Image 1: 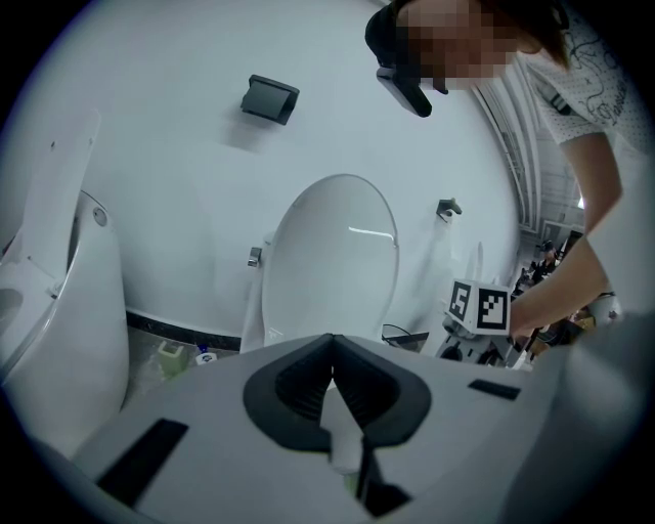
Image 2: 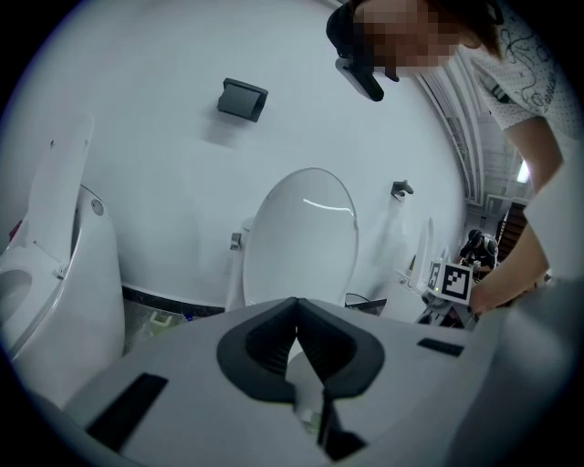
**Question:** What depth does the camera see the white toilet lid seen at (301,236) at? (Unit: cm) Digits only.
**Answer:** 36.4

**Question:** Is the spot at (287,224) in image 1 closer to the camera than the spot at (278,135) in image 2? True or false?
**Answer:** true

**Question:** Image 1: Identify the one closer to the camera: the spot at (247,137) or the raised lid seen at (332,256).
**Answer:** raised lid seen at (332,256)

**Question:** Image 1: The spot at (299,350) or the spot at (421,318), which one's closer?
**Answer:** spot at (299,350)

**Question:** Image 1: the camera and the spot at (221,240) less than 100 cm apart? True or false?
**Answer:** true

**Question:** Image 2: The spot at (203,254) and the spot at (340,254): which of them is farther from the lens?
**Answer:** spot at (203,254)

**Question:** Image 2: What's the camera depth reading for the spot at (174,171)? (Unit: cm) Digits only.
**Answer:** 42.1

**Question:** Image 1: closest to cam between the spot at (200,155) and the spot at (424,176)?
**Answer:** spot at (200,155)

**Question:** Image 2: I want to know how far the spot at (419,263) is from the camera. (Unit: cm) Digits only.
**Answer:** 72.1

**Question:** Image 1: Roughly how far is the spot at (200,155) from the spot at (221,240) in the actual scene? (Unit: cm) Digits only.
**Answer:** 31.6

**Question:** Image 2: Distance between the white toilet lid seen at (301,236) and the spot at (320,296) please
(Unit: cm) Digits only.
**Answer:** 20.6

